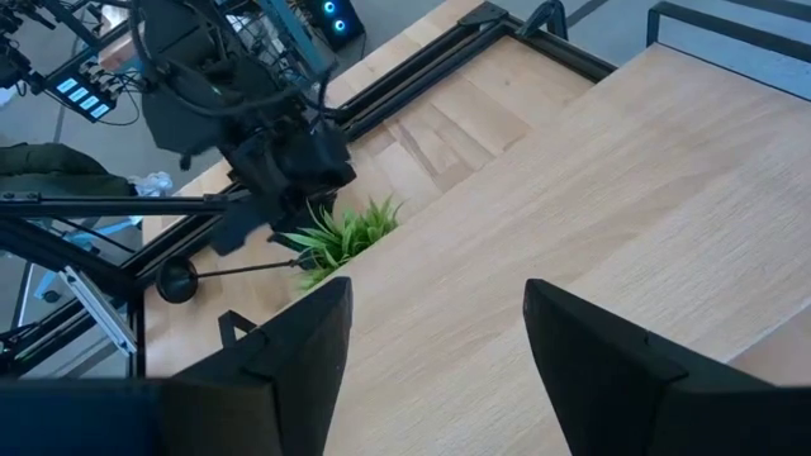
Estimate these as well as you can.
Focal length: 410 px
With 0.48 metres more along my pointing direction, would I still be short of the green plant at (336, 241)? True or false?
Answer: False.
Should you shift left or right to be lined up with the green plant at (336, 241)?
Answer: Left.
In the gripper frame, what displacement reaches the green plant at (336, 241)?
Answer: Left: 0.076 metres, down: 0.097 metres, forward: 0.269 metres.
